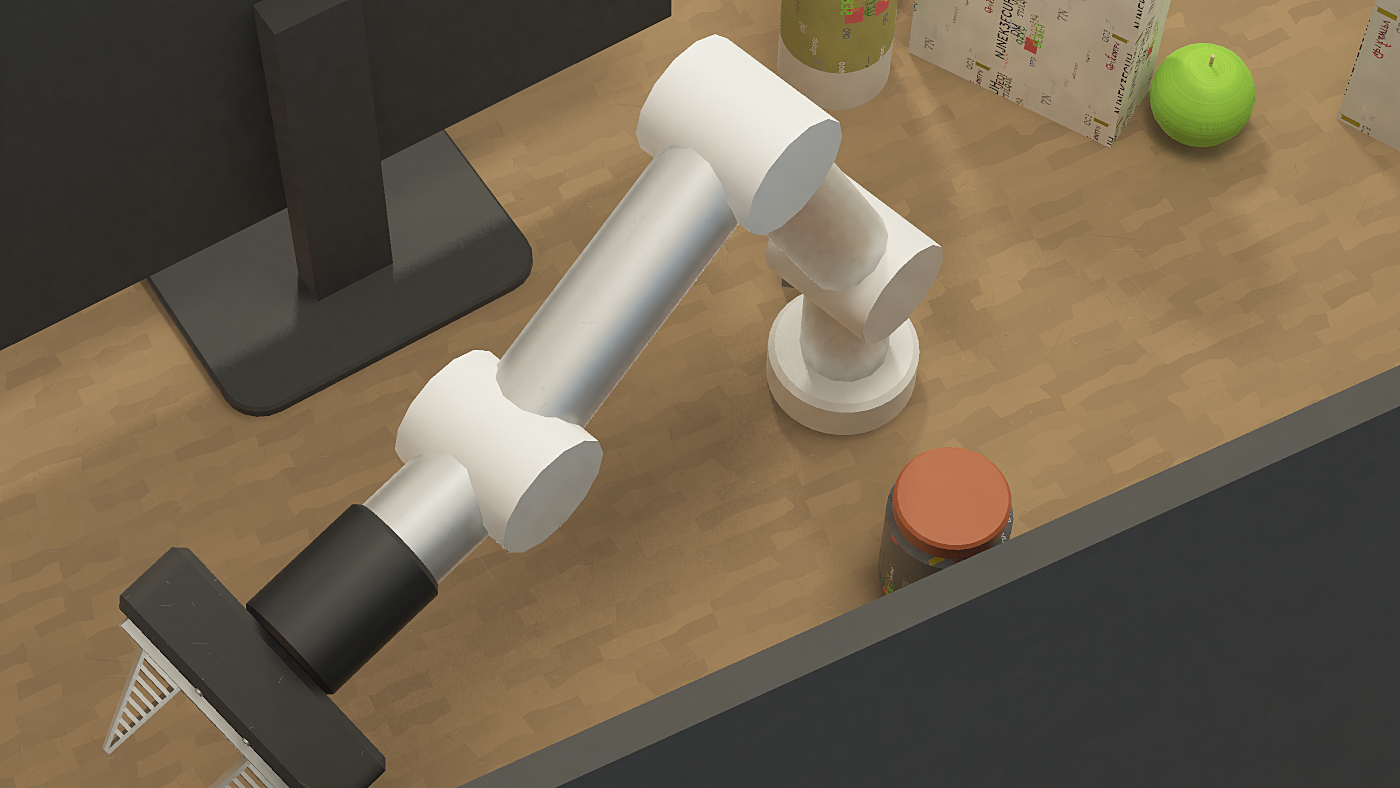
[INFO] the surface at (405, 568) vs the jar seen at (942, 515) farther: the jar seen at (942, 515)
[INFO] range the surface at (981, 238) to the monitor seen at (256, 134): 48 cm
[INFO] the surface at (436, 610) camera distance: 179 cm
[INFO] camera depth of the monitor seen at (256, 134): 177 cm
